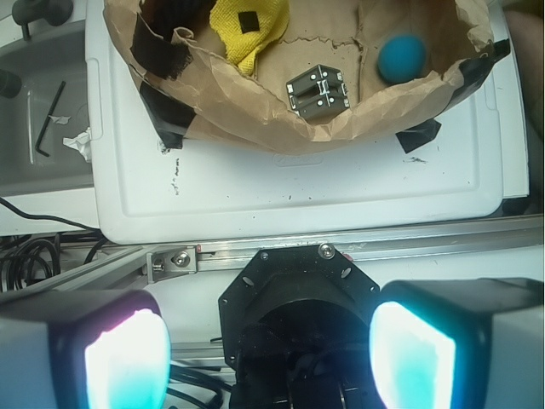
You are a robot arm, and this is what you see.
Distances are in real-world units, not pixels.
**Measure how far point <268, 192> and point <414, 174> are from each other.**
The distance of point <268, 192> from point <414, 174> is about 5.9 in.

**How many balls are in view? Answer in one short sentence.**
There is one ball.

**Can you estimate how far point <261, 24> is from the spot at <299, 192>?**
The distance separating the spot at <299, 192> and point <261, 24> is roughly 6.2 in.

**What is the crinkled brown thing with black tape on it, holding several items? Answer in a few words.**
An open paper bag

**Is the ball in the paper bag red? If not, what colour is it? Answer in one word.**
Blue

